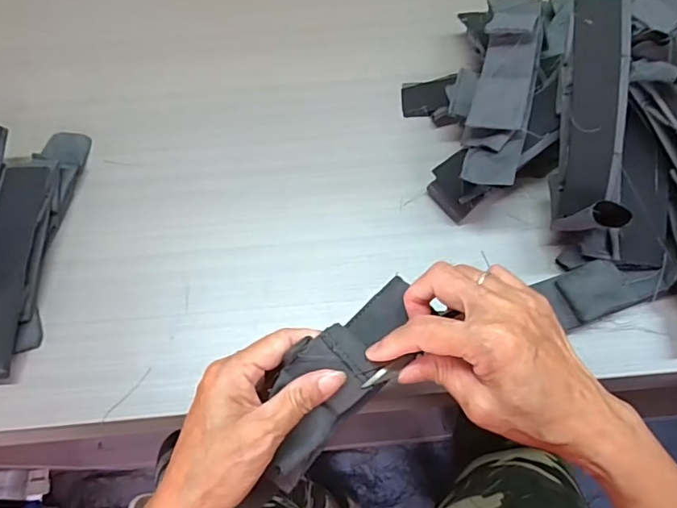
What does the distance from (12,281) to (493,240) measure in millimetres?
416

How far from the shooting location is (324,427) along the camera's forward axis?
304mm

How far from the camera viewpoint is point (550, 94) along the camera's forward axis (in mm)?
418

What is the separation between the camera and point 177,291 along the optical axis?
46.2 centimetres

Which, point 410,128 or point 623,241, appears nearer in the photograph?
point 623,241

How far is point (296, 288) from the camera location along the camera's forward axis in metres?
0.445

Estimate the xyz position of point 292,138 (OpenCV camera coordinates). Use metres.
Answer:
(-0.046, -0.123, 0.530)

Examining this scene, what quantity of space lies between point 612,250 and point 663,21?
242 mm

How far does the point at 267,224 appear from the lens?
48.6 cm

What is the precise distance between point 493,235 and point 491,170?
0.238ft

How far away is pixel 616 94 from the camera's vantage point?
388mm

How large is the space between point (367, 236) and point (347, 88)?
18.7cm

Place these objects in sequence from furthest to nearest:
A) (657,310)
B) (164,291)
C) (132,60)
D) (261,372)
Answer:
(132,60) → (164,291) → (657,310) → (261,372)

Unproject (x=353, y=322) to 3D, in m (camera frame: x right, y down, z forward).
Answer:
(0.011, 0.045, 0.328)

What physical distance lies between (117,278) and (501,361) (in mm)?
358

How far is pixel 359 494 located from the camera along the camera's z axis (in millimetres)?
1041

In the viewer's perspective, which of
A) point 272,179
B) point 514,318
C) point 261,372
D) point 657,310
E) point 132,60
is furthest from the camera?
point 132,60

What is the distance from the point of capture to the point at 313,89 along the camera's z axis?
0.555 metres

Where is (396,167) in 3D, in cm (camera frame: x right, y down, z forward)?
(5.8, -8.6, 48.5)

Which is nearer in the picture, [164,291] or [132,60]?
[164,291]

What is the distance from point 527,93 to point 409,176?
0.426 feet

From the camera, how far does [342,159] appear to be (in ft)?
1.662

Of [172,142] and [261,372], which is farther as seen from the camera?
[172,142]
